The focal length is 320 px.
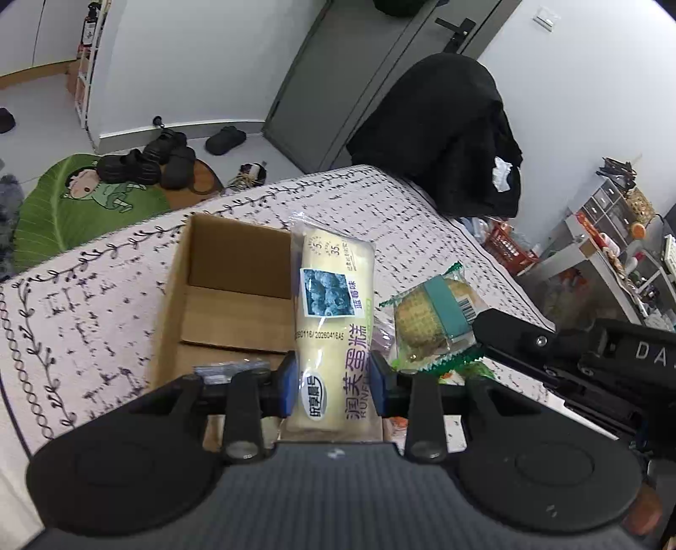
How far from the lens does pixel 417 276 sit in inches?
19.90

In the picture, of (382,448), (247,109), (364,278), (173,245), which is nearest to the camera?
(382,448)

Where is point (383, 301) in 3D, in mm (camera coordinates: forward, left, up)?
(432, -67, -25)

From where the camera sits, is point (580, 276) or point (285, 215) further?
point (580, 276)

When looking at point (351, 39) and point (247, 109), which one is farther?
point (247, 109)

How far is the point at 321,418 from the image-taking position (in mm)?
132

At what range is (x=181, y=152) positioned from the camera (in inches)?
41.57

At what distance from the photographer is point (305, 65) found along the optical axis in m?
1.281

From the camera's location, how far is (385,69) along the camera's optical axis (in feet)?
3.548

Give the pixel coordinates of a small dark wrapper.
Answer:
(230, 367)

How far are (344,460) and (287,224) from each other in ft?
1.322

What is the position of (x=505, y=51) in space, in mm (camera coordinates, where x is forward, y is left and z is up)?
(786, -621, 842)

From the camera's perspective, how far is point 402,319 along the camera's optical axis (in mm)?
170

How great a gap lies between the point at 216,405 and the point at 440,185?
0.688 m

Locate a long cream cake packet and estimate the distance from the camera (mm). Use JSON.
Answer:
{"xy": [332, 326], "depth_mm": 148}

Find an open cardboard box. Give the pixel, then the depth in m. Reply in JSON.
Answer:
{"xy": [237, 292], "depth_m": 0.327}

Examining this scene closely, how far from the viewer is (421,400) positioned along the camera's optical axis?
0.082 meters

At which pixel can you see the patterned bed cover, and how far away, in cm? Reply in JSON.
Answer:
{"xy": [84, 305], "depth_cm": 23.1}

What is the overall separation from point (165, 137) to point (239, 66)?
467mm

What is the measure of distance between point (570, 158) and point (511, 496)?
119.1cm

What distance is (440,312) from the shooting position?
15.6 cm
